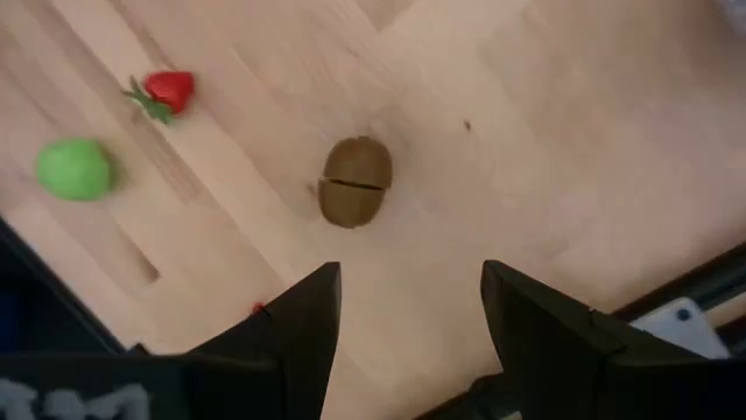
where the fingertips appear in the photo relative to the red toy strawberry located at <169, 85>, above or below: below
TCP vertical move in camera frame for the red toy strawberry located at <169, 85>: up
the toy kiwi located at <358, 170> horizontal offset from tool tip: left: 0.021m
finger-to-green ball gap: 0.302m
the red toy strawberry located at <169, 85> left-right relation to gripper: left
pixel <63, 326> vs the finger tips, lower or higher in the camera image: lower
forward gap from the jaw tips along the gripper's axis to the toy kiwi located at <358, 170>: 0.150m
